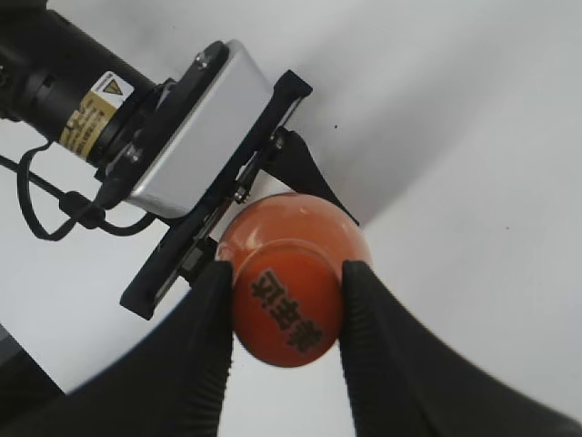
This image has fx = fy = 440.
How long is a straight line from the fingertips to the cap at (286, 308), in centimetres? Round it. 1 centimetre.
